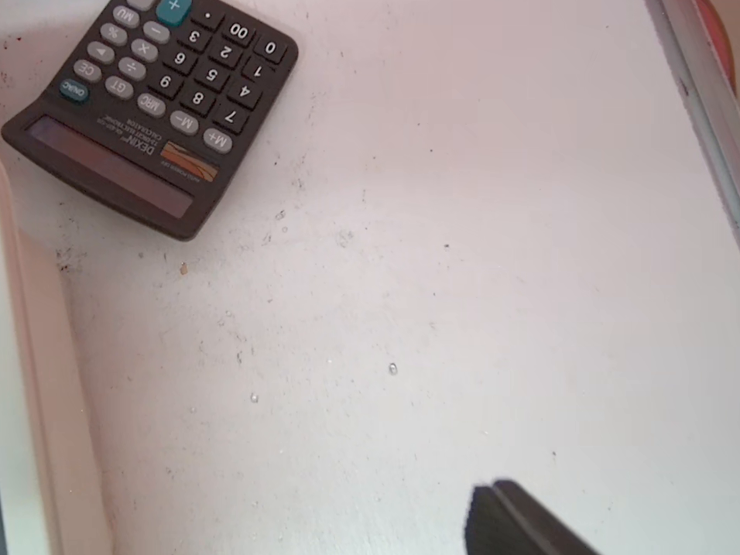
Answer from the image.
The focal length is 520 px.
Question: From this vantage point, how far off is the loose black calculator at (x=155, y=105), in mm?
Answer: 267 millimetres.

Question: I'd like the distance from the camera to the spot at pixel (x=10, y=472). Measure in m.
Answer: Roughly 0.132 metres from the viewpoint.

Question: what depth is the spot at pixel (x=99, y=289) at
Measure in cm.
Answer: Somewhere near 27.1 centimetres.

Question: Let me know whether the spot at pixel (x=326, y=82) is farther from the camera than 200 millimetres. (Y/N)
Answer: Y

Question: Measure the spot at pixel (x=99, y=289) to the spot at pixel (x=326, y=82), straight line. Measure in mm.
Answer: approx 180 millimetres

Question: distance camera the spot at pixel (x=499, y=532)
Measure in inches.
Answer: It's 3.9 inches away.

